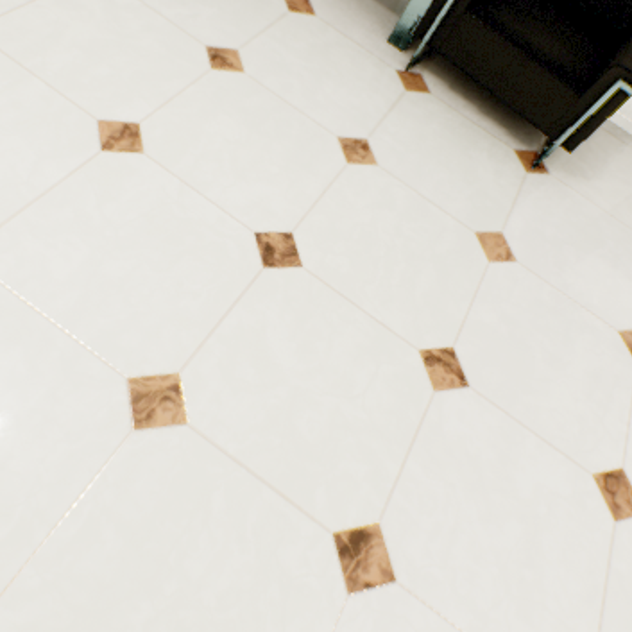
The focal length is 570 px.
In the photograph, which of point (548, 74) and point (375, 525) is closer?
point (375, 525)

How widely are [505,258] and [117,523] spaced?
193 cm

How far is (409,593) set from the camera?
5.73 ft

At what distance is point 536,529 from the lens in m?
2.02

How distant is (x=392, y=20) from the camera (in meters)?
3.28

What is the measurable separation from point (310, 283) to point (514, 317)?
2.97 feet

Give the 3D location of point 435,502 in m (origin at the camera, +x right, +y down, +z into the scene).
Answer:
(0.36, 0.58, 1.92)

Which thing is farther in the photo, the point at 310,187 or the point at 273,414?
the point at 310,187

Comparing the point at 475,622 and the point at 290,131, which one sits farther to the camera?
the point at 290,131

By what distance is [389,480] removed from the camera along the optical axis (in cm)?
189

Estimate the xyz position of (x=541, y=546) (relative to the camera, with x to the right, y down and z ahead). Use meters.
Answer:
(0.71, 0.73, 2.00)

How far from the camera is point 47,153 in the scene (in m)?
1.93

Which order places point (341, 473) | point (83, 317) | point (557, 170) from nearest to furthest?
point (83, 317) → point (341, 473) → point (557, 170)

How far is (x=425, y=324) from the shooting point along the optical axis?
2.25 m

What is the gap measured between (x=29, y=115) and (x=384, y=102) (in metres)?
1.68

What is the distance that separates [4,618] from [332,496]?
0.91m

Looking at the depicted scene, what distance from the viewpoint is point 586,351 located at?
2.54 meters

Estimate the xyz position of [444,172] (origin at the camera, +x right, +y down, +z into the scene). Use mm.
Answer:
(598, -694, 2758)

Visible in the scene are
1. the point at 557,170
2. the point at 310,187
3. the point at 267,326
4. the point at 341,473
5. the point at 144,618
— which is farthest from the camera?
the point at 557,170

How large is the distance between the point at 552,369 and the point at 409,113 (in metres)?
1.40

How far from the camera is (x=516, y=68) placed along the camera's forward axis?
279 cm

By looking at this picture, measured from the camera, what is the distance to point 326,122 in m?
2.60

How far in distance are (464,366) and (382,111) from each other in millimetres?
1343
